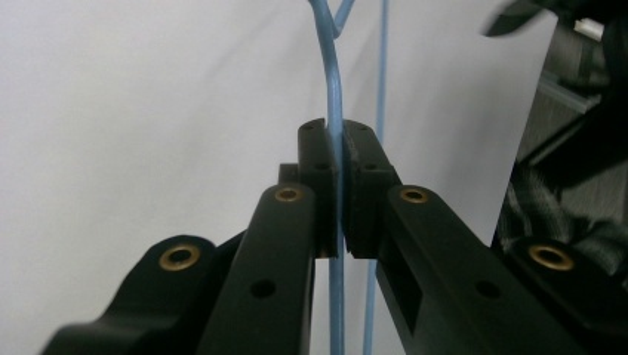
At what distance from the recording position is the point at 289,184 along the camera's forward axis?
0.085 m

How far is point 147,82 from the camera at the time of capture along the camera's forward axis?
260 millimetres

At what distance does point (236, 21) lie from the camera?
0.294 meters

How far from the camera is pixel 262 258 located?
0.060 metres

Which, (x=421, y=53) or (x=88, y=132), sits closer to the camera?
(x=88, y=132)

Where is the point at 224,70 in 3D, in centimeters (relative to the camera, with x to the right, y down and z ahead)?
(-7.6, -9.2, 27.4)

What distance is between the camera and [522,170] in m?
0.311

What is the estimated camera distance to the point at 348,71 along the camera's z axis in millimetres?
295

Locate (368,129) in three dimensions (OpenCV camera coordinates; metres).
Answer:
(0.019, -0.016, 0.110)

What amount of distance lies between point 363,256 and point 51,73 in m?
0.290

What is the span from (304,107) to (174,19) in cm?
14.2

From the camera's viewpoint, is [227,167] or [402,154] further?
[402,154]

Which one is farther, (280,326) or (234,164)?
(234,164)

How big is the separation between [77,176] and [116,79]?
85mm

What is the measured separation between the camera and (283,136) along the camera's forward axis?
0.262 m

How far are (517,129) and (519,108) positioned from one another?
0.024m

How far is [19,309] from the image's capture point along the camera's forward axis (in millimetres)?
194

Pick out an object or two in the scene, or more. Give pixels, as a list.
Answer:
- blue hanger (335, 89)
